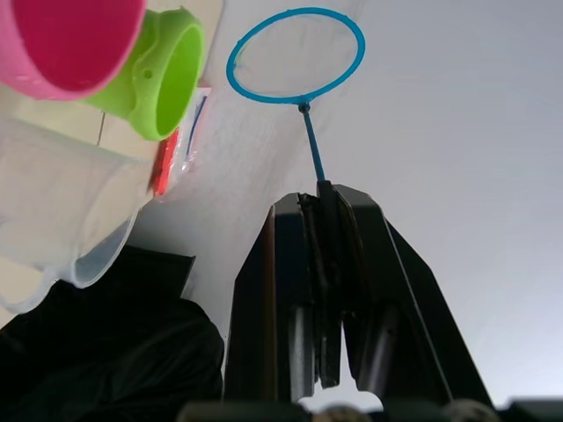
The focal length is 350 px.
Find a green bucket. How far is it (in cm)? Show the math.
Location: (149, 94)
Opposite edges: (126, 119), (196, 20)
Apparent size = sqrt((196 - 126)^2 + (119 - 20)^2) = 121 px
True size ≈ 10.5 cm
Distance = focal length * true size / apparent size = 350 * 10.5 / 121 = 30.4 cm
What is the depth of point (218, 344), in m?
0.85
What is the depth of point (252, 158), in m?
0.81
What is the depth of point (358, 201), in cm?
7.6
